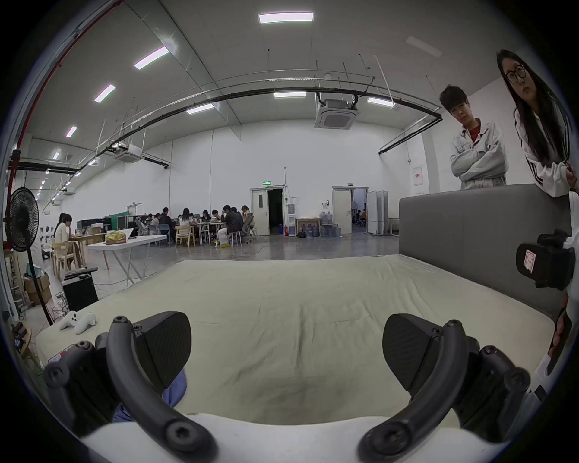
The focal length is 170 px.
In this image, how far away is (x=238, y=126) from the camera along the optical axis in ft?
21.661

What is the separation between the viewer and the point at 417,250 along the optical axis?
1.110 m

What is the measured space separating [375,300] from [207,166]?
27.986 feet

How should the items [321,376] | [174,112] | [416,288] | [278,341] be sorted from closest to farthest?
[321,376], [278,341], [416,288], [174,112]

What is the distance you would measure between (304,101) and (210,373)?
7.641 metres

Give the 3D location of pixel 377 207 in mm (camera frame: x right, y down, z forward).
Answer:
(3525, -1013, 6310)

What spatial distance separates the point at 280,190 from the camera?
750.1 centimetres

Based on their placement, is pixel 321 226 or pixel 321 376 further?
pixel 321 226

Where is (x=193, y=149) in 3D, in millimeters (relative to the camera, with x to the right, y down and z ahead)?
(-4805, -4115, 7059)

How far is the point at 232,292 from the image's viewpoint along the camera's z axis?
0.781 m

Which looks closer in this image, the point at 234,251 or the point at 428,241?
the point at 428,241

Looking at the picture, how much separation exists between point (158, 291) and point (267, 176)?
279.66 inches

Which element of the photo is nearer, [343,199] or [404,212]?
[404,212]

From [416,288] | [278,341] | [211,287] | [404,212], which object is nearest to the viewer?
[278,341]

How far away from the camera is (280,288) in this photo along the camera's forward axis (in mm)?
830

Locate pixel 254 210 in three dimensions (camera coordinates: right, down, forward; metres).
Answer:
(-1.544, -0.945, 7.404)

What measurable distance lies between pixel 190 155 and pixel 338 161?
23.632 feet

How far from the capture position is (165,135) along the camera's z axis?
20.364 ft

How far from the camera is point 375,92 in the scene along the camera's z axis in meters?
4.074

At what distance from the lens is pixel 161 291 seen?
722mm

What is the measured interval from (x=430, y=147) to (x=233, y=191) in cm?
946.6

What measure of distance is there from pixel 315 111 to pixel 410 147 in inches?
199.57

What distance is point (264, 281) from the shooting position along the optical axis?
0.939 meters
